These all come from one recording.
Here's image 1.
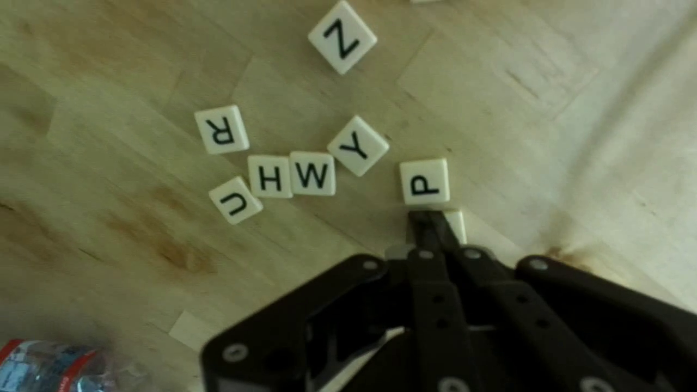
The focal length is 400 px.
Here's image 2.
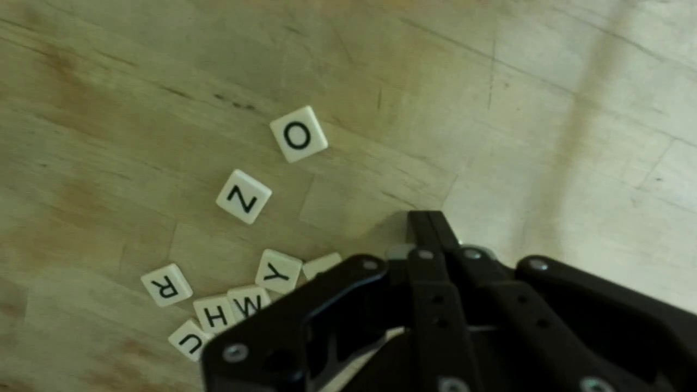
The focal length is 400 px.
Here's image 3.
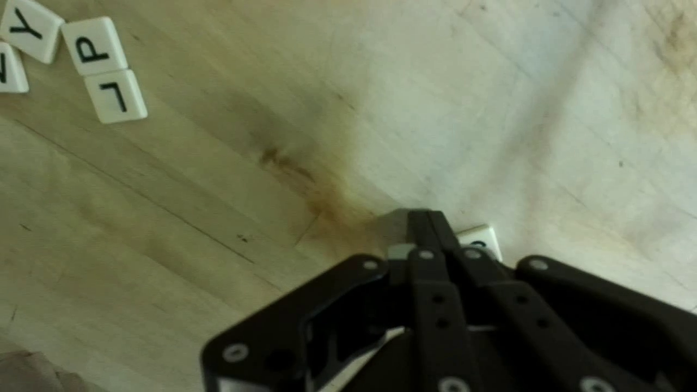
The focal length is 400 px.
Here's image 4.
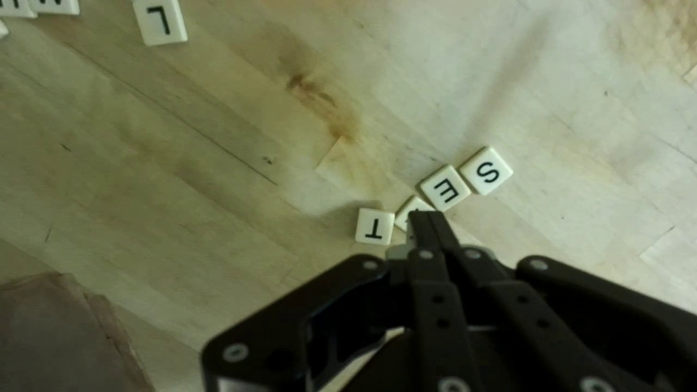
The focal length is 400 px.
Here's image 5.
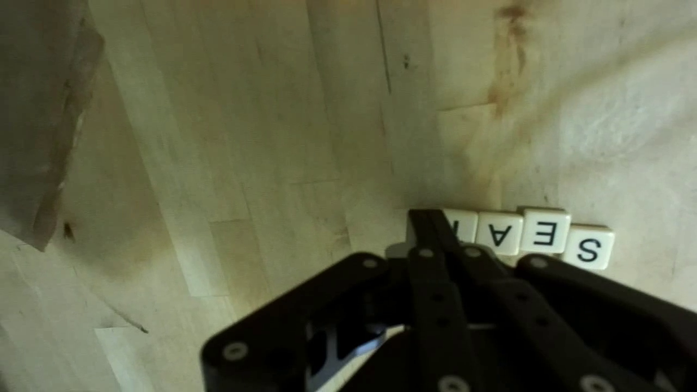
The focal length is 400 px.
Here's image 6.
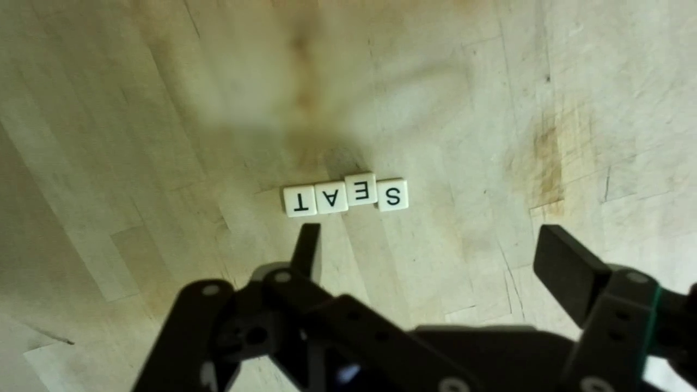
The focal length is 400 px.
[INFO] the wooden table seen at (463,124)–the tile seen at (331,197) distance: 90 millimetres
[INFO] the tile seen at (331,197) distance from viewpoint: 245 millimetres
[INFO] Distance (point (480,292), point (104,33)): 274 millimetres
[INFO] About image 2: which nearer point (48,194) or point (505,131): point (505,131)
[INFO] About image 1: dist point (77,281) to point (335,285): 188 millimetres
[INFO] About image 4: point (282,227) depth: 214 millimetres
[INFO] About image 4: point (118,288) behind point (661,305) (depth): 130 millimetres
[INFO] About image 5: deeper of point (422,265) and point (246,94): point (246,94)
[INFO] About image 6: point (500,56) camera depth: 227 millimetres
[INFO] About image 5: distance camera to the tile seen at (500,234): 177 millimetres
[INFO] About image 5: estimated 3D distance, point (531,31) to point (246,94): 117 millimetres
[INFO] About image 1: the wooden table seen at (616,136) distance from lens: 150 millimetres
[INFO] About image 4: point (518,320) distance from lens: 89 millimetres
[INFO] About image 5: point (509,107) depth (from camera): 160 millimetres
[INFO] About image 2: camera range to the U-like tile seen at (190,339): 202 millimetres
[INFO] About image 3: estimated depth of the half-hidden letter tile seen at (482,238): 175 millimetres
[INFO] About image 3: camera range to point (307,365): 93 millimetres
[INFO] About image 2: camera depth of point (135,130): 173 millimetres
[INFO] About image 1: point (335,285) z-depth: 109 millimetres
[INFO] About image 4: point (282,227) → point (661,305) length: 162 millimetres
